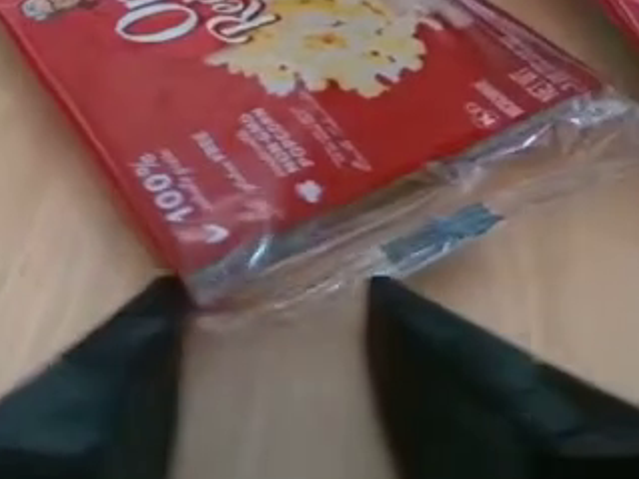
Operator: What's the distance to point 299,259 from the camera position?
a: 10.0 cm
b: 20.9 cm
Robot: a
Operator: How much is the distance from the packet at 251,27 to point 299,259?
a: 2.5 cm
b: 22.6 cm
c: 5.2 cm
d: 10.8 cm
Robot: c
Operator: Report the depth value at the packet at 251,27.
a: 12.4 cm
b: 24.5 cm
Robot: a
Operator: how far point 463,473 from point 307,79
a: 1.6 cm
b: 3.4 cm
c: 15.1 cm
d: 7.1 cm
Robot: d
Operator: Estimate how far from the lens point 537,231 is.
a: 6.3 cm
b: 12.0 cm
Robot: b
